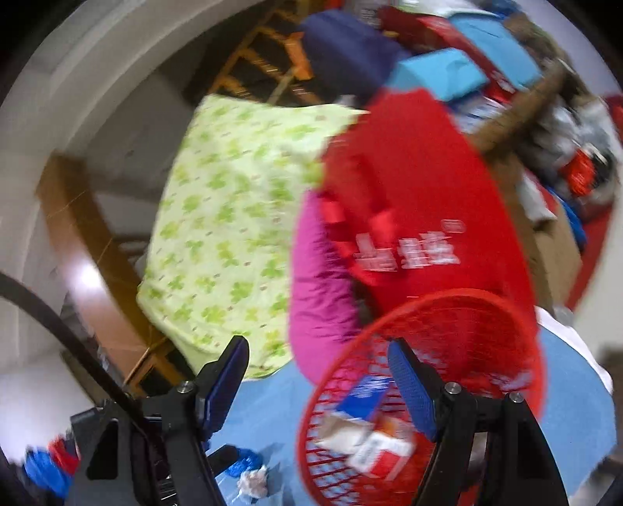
Of the two, the red bag located at column 428, row 195 and the red basket located at column 506, row 311, which one is farther back?
The red bag.
Distance of the red-and-white pack located at column 386, row 455 from the lens in cm? Say it as you would aloud.
Seventeen centimetres.
Point column 348, row 108 — depth in cm? Say it as you would aloud.
Fifty-four centimetres.
How do point column 166, row 283 and point column 362, row 232 compare, which is closer to the camera?
Point column 362, row 232.
Estimate depth: point column 160, row 185. Use cm. Say it as you would aloud.
Two hundred ninety-two centimetres.
